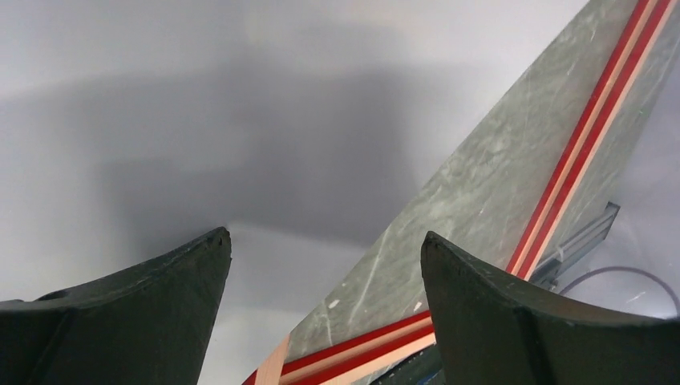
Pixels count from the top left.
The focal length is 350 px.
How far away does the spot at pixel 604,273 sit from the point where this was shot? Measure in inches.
25.0 inches
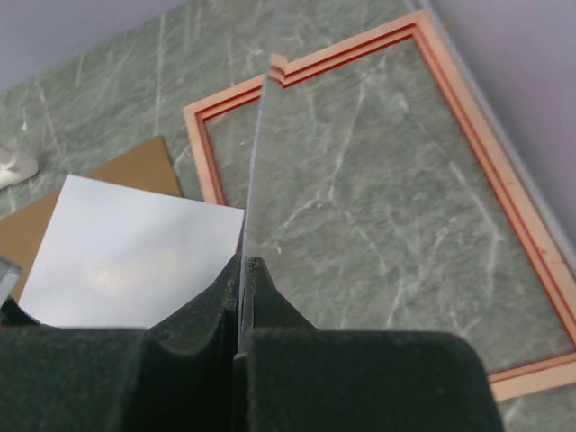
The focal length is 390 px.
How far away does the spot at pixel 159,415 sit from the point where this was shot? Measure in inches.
1.6 inches
